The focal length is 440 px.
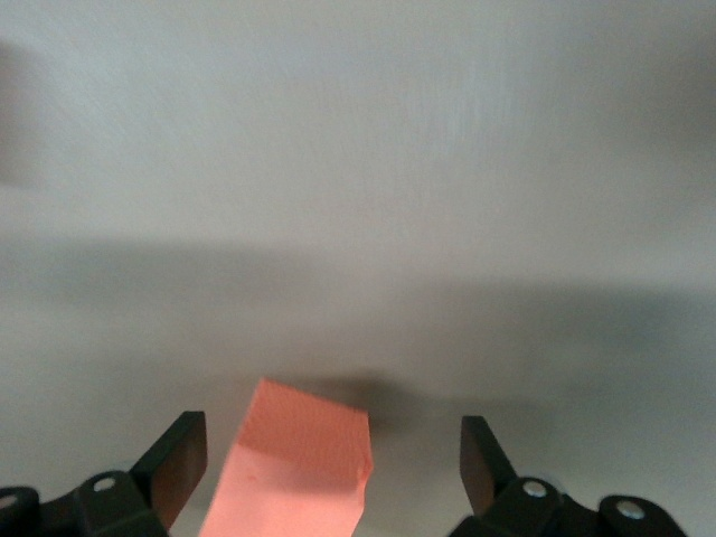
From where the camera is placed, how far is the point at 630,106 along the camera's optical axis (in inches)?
7.23

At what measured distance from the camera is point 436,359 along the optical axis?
0.206m

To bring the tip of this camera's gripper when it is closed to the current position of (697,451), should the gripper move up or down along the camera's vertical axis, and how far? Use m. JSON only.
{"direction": "down", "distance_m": 0.027}

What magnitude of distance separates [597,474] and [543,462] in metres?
0.030

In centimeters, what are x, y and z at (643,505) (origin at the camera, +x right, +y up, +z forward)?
(6.3, -5.1, 9.5)

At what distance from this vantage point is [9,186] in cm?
19.0

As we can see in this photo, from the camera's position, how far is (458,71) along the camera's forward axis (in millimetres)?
181

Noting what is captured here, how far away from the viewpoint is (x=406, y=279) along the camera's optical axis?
19.8cm

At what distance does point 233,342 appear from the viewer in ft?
0.667

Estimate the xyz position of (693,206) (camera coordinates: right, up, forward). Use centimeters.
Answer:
(14.8, 3.0, 19.2)

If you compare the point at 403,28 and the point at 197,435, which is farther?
the point at 403,28

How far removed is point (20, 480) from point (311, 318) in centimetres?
17.0

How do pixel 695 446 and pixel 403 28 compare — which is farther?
pixel 695 446

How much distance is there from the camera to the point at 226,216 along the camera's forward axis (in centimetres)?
19.2

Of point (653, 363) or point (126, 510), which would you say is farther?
point (653, 363)

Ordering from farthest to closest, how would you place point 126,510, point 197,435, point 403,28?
point 403,28 > point 197,435 > point 126,510

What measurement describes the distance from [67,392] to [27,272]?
6.0 centimetres

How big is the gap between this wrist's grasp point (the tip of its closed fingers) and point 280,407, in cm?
3.0

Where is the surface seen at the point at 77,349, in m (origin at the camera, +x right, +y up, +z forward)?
(-0.135, -0.036, 0.204)

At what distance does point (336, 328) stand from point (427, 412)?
0.202 ft

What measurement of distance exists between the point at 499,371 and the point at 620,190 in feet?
0.323

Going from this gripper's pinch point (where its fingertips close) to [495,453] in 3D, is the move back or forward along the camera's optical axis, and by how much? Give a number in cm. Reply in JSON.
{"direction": "back", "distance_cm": 4.2}

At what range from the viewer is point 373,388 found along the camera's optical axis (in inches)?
8.18

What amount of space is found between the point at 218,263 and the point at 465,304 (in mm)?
115

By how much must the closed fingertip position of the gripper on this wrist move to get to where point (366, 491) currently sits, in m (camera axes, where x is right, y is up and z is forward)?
(0.013, -0.048, 0.053)

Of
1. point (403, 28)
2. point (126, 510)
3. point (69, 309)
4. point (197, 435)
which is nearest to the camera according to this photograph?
point (126, 510)

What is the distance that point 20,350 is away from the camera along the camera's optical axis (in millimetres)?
203
